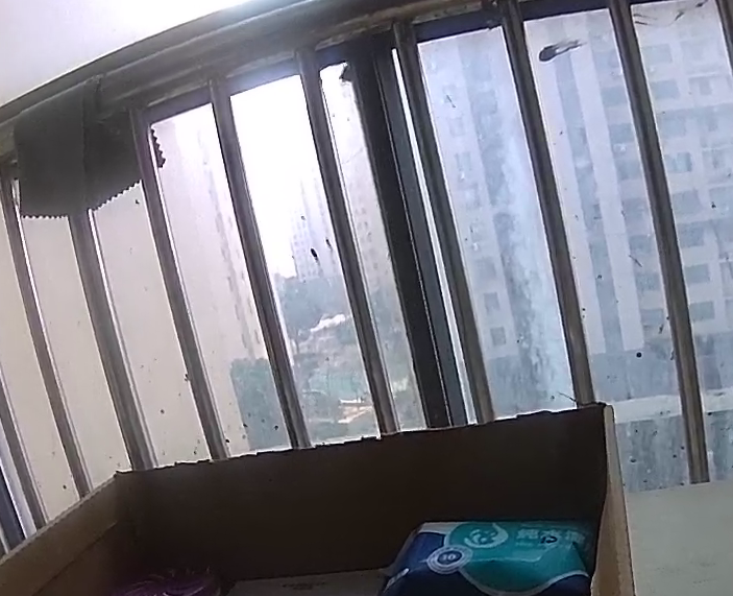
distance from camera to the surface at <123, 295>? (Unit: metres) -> It's roughly 1.316 metres from the lens.
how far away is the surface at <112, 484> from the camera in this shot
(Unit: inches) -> Approximately 20.4 inches.
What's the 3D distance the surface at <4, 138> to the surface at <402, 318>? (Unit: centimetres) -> Around 80.4 centimetres, point to point.
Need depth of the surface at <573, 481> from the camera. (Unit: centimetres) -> Maybe 44.7 centimetres.
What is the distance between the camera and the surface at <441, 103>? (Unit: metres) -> Maybe 1.152 metres.
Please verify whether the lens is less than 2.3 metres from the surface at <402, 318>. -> Yep
